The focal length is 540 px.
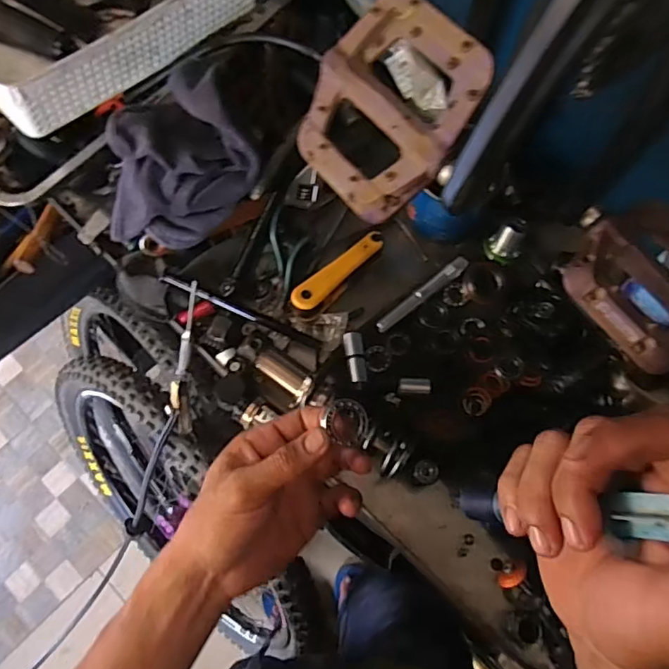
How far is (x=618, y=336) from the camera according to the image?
326 millimetres

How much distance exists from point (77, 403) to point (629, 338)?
998 millimetres

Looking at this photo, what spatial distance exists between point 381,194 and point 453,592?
0.403 m

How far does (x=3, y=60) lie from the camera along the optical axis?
567 mm

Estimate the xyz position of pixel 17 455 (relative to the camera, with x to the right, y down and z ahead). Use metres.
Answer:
(-0.805, 0.308, 1.391)

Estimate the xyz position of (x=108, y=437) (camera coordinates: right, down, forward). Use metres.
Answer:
(-0.530, 0.240, 1.277)

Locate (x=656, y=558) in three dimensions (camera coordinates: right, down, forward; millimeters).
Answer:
(130, 91, 219)

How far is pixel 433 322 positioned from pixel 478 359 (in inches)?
2.50

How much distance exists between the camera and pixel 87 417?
3.681ft

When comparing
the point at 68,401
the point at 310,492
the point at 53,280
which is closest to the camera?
the point at 310,492

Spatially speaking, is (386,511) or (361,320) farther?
(361,320)

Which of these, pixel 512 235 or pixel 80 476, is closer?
pixel 512 235

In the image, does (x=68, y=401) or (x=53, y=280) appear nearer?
(x=53, y=280)

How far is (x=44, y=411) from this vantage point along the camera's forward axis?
4.691 ft

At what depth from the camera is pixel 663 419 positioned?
0.210 metres

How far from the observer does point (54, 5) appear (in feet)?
1.923

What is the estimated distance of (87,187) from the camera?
26.24 inches

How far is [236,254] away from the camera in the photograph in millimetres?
596

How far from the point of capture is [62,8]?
587 mm

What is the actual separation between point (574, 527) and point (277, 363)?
352mm

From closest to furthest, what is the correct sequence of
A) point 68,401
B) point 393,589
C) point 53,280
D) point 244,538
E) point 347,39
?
point 347,39
point 244,538
point 393,589
point 53,280
point 68,401

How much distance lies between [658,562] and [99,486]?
1.261 meters

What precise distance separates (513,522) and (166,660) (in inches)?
9.30
